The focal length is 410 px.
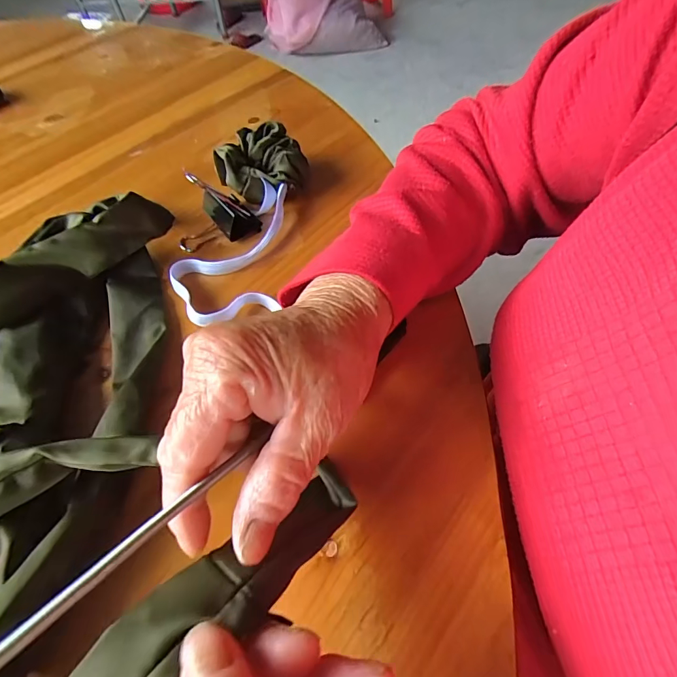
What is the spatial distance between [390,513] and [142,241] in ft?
0.85

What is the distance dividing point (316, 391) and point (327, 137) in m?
0.34

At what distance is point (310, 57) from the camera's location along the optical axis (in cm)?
198.5

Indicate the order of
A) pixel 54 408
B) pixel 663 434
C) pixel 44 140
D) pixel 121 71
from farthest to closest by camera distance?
pixel 121 71, pixel 44 140, pixel 54 408, pixel 663 434

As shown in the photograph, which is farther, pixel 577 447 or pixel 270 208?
pixel 270 208

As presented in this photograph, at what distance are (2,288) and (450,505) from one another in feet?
1.00

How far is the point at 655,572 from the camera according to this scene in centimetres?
14.1

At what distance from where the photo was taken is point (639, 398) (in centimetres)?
16.0

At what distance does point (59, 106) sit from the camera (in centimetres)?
48.7

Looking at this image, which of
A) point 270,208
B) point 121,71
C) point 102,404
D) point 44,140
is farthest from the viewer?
point 121,71

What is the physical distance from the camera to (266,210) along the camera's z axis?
1.137 ft

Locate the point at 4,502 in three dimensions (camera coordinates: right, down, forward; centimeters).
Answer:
(-15.3, 7.5, 18.7)

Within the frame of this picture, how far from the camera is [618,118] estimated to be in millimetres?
200

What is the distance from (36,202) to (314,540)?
1.349ft

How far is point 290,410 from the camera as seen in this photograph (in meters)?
0.15

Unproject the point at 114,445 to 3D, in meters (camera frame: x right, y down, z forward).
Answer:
(-0.103, 0.050, 0.189)

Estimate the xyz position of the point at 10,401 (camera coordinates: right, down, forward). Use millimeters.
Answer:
(-183, 35, 228)

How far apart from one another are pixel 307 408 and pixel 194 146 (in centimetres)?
37.2

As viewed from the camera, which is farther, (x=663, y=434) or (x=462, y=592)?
(x=462, y=592)

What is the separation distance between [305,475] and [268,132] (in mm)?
305

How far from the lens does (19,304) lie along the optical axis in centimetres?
26.8

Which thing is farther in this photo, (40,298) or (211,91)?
(211,91)

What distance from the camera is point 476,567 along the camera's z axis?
192 millimetres
